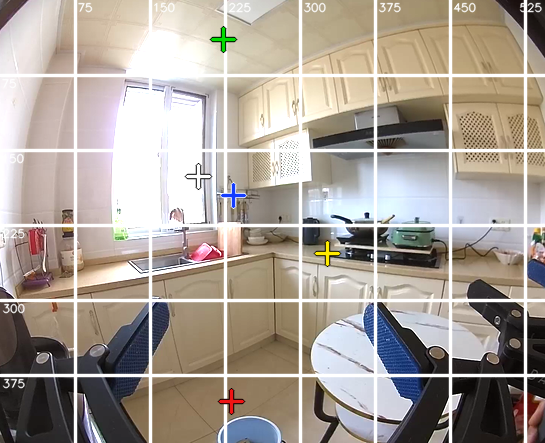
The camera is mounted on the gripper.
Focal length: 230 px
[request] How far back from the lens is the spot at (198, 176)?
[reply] 2.22 m.
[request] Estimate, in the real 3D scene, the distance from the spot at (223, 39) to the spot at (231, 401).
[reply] 2.55 m.
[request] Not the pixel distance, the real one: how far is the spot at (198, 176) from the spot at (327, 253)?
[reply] 1.42 m.
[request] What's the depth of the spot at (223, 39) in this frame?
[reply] 1.43 m.
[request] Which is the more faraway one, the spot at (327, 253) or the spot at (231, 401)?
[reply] The spot at (327, 253).
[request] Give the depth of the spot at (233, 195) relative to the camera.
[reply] 2.37 m.
